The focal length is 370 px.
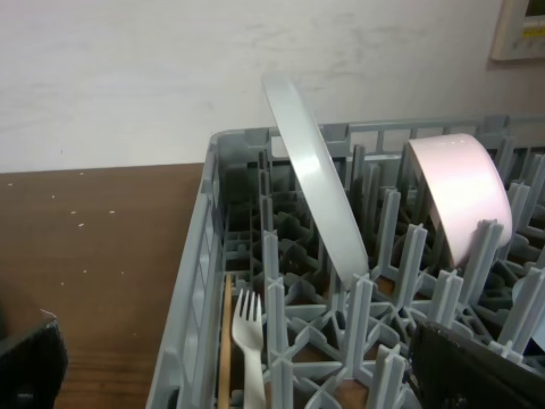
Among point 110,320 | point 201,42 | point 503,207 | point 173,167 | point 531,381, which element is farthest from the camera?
point 173,167

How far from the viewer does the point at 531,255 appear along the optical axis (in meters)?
0.369

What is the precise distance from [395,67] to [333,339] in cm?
43.1

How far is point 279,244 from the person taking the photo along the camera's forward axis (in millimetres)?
371

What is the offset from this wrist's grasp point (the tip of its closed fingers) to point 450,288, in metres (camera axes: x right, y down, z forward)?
(0.114, 0.015, 0.135)

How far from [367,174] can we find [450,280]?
0.220m

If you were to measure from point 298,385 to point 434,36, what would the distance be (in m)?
0.509

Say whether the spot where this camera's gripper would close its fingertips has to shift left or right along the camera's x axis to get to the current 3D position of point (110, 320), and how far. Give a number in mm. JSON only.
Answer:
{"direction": "left", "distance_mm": 137}

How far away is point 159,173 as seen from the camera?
588 mm

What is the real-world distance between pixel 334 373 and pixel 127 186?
0.419 metres

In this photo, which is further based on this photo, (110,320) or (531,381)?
(110,320)

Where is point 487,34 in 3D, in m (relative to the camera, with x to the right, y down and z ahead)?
(0.301, -0.239, 0.543)

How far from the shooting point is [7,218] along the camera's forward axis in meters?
0.481

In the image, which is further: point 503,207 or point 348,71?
point 348,71

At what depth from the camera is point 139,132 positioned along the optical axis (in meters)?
0.583

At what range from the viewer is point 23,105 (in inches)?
21.39

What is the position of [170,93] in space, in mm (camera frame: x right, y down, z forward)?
(-158, -171, 557)

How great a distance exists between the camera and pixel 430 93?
584mm

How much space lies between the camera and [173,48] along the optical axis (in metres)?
0.526

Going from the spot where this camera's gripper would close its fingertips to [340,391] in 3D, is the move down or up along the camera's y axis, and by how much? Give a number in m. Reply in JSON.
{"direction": "down", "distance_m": 0.094}

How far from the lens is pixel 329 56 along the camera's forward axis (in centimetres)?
54.8

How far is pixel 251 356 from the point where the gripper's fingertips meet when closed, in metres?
0.172

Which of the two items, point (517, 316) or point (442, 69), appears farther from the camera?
point (442, 69)

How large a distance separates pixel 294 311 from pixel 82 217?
0.333 m

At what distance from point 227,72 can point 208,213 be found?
12.63 inches

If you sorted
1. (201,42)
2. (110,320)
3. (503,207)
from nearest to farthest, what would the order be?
1. (503,207)
2. (110,320)
3. (201,42)

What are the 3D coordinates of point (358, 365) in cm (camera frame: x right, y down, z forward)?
(5.8, 10.9, 25.6)
